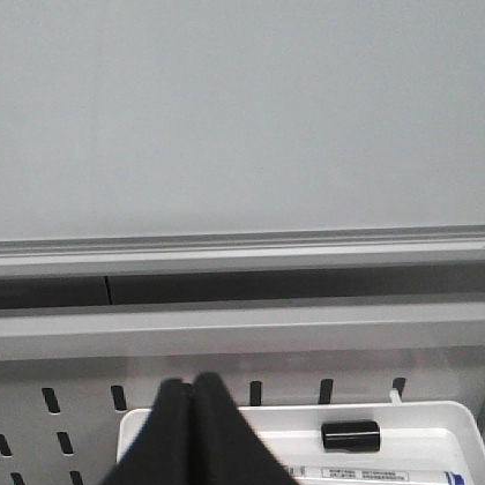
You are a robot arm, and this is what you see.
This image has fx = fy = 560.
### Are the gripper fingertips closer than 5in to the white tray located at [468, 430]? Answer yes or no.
No

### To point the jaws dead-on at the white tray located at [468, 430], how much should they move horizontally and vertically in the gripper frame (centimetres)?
Shift 15.3cm right and 12.5cm down.

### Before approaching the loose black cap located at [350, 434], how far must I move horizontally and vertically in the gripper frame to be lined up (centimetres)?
Go 9.2cm right and 13.6cm down.

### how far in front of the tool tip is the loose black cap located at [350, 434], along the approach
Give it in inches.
Around 6.8in to go.

